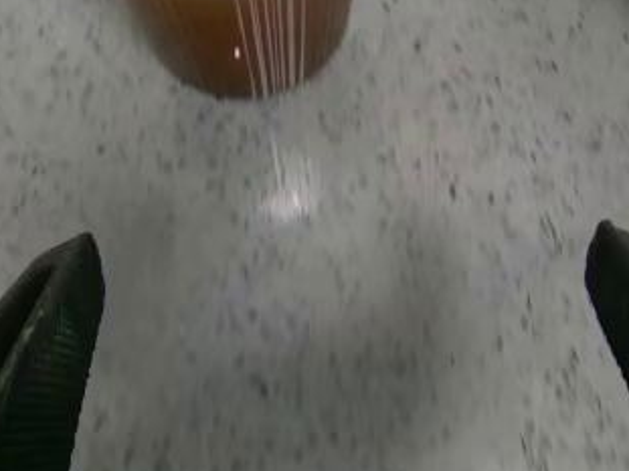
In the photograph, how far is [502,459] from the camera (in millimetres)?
186

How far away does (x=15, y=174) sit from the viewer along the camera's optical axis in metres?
0.214

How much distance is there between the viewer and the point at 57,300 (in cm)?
9.8

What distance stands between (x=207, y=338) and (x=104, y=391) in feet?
0.114

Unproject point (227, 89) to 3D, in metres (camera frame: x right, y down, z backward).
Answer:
(-0.028, -0.047, -0.213)

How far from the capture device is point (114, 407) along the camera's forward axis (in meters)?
0.191

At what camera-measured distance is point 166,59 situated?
20.9cm

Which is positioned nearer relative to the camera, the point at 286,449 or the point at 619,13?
the point at 286,449

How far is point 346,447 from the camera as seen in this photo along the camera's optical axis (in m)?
0.187

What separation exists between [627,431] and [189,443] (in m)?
0.128

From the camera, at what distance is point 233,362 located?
19.5 centimetres

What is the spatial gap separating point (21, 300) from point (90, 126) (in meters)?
0.135

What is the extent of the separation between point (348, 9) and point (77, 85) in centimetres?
9.5

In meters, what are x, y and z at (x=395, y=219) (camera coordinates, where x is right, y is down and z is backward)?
(0.025, -0.005, -0.208)

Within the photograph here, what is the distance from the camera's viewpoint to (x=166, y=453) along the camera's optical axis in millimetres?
187

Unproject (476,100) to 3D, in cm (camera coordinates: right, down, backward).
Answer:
(5.3, -4.5, -22.1)

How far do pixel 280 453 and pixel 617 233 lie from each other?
116mm

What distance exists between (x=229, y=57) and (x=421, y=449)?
12.7 centimetres

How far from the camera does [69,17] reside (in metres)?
0.232
